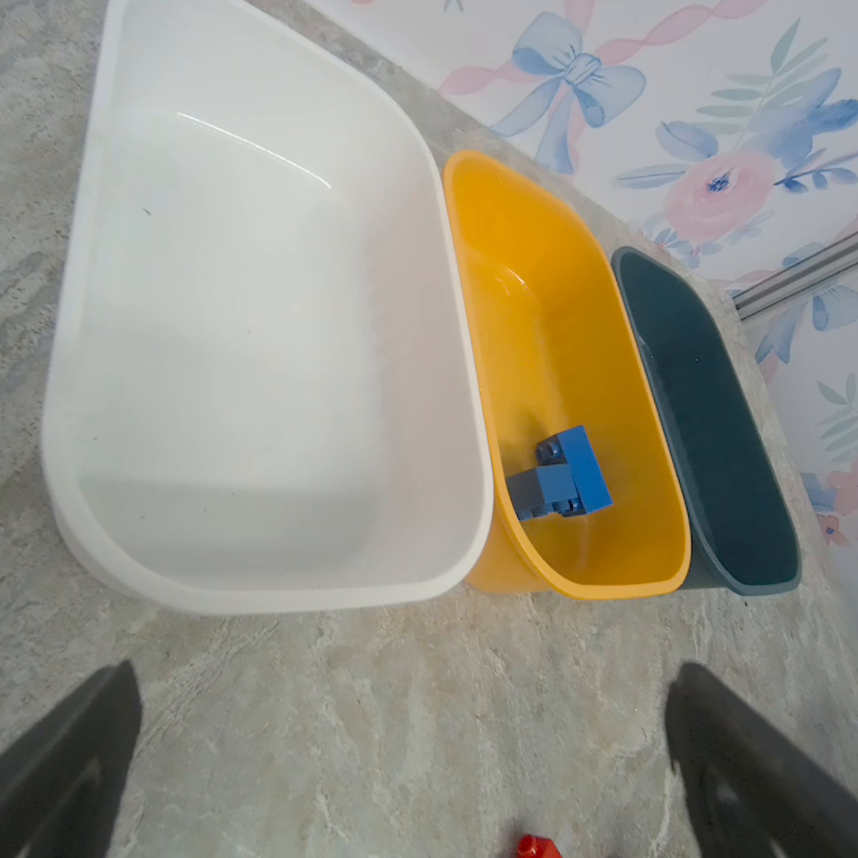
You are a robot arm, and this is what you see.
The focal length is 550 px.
1. Would the white translucent plastic tub at (269, 462) be cut away before the middle if you cropped the photo bit by bit from its right side?
No.
2. Would a gripper starting at the right edge of the image have less or more risk of hitting the white translucent plastic tub at (269, 462) than one at the left edge?
Less.
